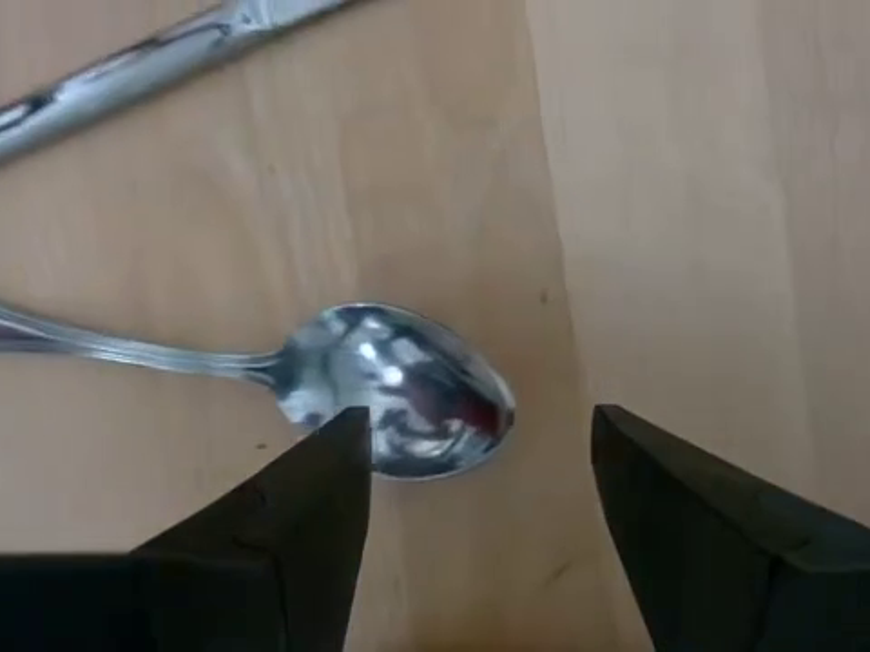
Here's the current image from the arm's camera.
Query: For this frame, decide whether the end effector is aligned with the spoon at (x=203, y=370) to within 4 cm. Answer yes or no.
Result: no
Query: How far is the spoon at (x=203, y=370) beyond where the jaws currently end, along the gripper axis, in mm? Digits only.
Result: 39
